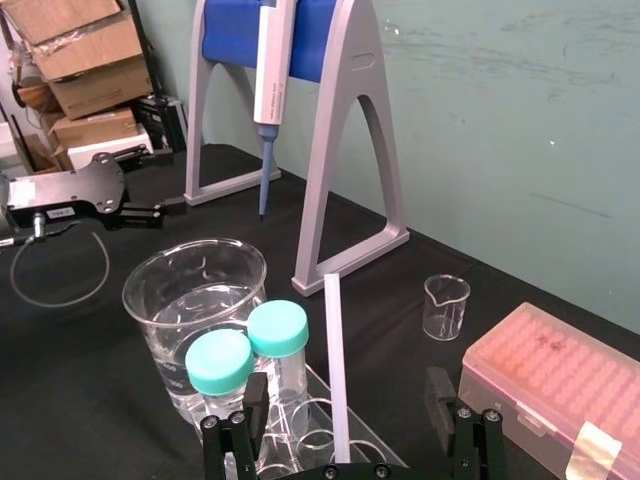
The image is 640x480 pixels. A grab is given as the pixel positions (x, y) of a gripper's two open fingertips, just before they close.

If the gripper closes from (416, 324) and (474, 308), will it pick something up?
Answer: Yes

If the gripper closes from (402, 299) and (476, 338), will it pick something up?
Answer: Yes

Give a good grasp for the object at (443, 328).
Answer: [[410, 306], [476, 320]]

